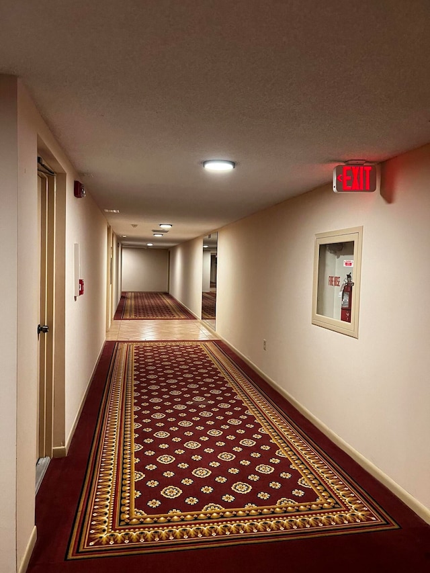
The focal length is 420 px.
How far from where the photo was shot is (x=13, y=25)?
56.9 inches

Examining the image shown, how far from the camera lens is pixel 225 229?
8.70 meters

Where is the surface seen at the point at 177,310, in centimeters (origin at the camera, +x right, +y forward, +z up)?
(-126, 1414, -82)

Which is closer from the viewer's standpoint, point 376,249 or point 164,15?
point 164,15

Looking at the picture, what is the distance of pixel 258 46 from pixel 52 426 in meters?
3.01

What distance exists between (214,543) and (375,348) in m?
1.80

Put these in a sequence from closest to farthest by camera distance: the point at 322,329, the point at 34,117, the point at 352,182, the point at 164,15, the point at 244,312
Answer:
the point at 164,15, the point at 34,117, the point at 352,182, the point at 322,329, the point at 244,312

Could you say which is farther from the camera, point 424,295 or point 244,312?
point 244,312

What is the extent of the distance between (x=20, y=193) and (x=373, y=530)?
270cm

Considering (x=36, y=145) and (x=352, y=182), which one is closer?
(x=36, y=145)

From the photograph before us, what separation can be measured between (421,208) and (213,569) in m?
2.47

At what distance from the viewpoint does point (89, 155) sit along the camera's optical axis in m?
3.25

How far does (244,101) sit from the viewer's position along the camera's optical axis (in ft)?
6.91

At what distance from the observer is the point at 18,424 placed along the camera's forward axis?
6.46ft

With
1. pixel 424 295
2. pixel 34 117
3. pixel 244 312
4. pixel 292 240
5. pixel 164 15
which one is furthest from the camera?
pixel 244 312

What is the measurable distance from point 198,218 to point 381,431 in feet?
16.5

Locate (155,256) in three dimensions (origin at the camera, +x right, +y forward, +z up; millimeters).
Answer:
(-3059, 21578, 1521)

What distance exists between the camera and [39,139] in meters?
2.39

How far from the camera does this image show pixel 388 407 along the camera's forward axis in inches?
120

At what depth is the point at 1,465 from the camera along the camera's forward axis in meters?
1.94

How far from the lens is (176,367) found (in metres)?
6.42

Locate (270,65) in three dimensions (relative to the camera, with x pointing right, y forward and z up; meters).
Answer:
(0.23, 1.71, 0.90)

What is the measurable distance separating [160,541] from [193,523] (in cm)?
23
